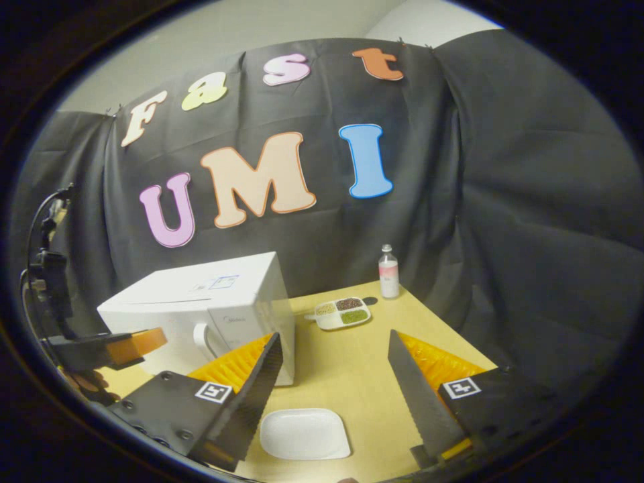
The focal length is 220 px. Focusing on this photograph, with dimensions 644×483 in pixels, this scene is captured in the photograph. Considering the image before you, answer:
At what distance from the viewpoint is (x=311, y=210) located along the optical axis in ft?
2.266

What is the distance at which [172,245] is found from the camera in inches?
27.30

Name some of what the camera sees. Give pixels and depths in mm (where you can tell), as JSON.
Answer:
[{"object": "divided dish", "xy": [342, 313], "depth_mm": 588}, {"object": "wooden table", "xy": [345, 361], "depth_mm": 400}, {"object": "small bottle", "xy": [388, 272], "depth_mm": 596}, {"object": "white square plate", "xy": [303, 433]}]

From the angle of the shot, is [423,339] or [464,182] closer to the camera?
[423,339]

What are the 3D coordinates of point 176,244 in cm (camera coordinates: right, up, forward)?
(-56.9, -0.9, 69.3)

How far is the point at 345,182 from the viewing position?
67.3cm

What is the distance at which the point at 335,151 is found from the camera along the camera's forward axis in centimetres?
64.3

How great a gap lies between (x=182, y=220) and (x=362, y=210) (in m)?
0.662

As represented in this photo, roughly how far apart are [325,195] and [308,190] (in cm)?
5.6

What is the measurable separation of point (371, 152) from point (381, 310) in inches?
22.59

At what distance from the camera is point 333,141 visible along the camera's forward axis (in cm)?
63.3

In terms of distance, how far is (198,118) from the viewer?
58.5 cm

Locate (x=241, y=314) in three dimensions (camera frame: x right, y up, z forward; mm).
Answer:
(-119, -120, 278)

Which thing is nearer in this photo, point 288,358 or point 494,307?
point 288,358

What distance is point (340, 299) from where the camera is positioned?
2.176 ft

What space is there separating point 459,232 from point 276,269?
71.3 centimetres

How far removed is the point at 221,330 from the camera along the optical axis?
11.06 inches
